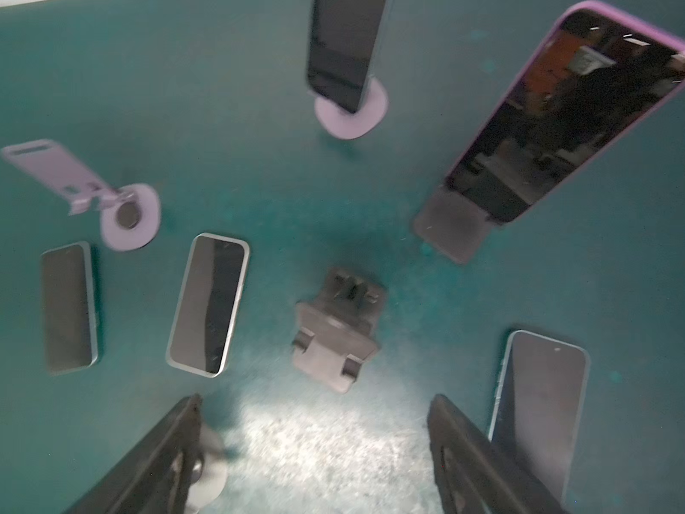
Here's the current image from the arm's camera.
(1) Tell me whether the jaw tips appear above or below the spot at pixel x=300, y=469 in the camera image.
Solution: above
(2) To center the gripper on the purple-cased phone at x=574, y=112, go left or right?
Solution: right
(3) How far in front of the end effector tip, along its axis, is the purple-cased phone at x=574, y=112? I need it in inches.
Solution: around 5.7 inches
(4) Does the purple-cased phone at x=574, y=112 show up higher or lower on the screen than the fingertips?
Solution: higher
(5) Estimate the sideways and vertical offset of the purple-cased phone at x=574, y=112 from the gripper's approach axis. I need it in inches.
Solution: right by 6.8 inches, then up by 3.0 inches
